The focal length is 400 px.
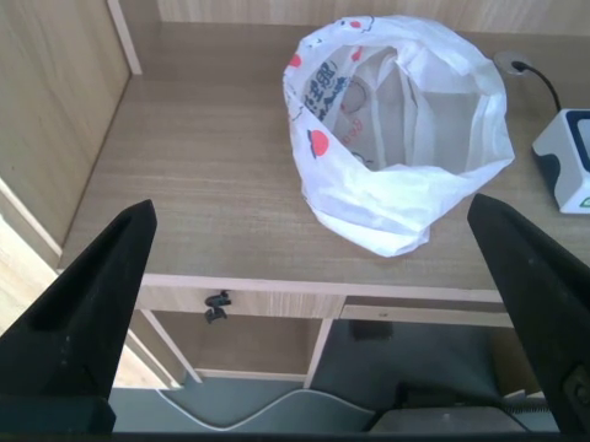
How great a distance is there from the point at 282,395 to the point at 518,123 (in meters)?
0.83

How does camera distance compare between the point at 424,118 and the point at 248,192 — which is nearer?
the point at 248,192

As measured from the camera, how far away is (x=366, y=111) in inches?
22.85

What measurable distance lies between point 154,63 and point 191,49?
0.215 ft

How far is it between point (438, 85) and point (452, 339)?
2.702ft

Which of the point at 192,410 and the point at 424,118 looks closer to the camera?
the point at 424,118

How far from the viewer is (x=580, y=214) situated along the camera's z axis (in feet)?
1.67

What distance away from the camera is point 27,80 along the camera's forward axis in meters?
0.37

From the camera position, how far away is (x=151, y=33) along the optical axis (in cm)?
64.7

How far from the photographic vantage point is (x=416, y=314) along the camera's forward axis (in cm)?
55.5

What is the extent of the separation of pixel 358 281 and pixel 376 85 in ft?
1.05

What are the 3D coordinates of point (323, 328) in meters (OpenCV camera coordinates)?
(0.048, 0.175, 0.658)

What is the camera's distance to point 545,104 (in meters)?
0.62

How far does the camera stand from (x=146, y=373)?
0.84 metres

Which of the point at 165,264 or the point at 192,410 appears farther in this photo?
the point at 192,410

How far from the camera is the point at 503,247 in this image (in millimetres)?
113

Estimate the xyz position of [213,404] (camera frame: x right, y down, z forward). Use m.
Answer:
(-0.209, 0.476, 1.032)

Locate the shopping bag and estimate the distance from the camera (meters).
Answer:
[396,116], 0.575 meters
